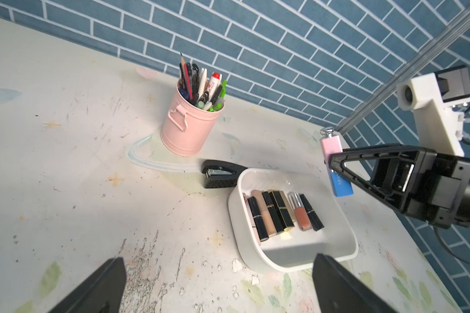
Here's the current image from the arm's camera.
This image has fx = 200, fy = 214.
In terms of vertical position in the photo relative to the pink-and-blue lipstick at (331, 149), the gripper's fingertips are further down.
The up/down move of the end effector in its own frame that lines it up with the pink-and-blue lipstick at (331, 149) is 0.023 meters down.
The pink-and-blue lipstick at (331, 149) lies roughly 0.200 meters from the fingertips.
